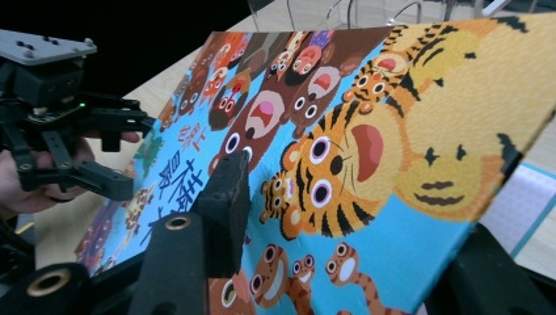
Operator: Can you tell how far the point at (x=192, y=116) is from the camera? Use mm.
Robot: about 224 millimetres
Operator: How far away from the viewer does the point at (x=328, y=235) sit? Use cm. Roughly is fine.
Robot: about 8 centimetres
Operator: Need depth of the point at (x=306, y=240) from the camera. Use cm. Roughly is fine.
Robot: about 8 centimetres
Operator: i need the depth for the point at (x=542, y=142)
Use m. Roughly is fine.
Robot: about 0.23 metres
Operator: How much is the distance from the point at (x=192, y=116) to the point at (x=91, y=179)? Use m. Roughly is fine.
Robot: about 0.09 metres
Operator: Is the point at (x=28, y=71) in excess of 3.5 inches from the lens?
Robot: yes
